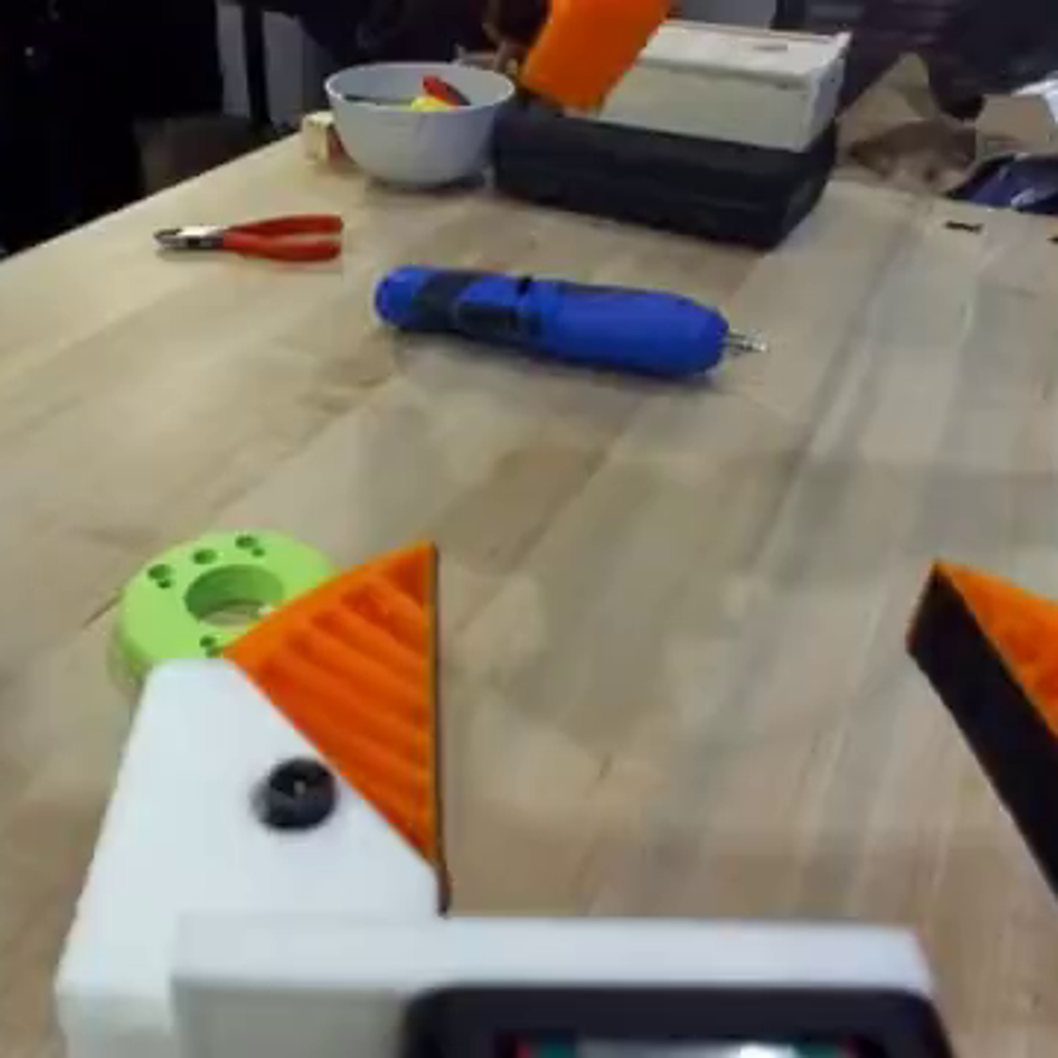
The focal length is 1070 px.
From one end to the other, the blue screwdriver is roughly nine inches.
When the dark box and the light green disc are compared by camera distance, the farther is the dark box.
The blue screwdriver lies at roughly twenty-four inches from the camera.
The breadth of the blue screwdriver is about two inches.
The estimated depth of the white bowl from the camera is thirty-two inches.
